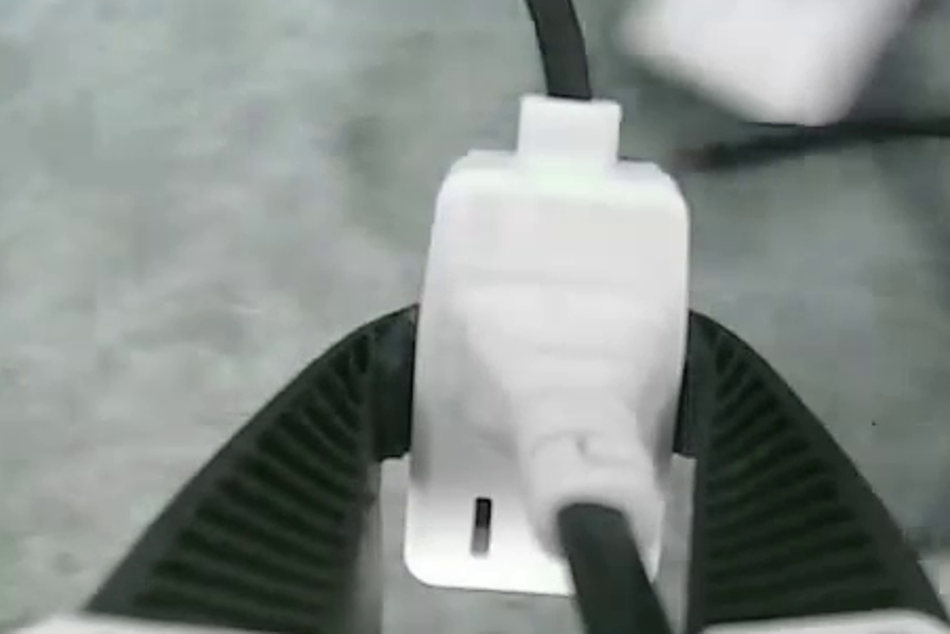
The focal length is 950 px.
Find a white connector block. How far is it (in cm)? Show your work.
Position in the image: (557, 283)
Endpoints: (530, 589), (571, 102)
Size in the image = sqrt((571 - 530)^2 + (589 - 102)^2) = 489 px
Real size: about 6.0 cm
Distance = focal length * real size / size in the image = 950 * 6.0 / 489 = 11.7 cm
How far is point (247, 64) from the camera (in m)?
0.163
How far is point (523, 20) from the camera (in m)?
0.160
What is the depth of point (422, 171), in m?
0.167
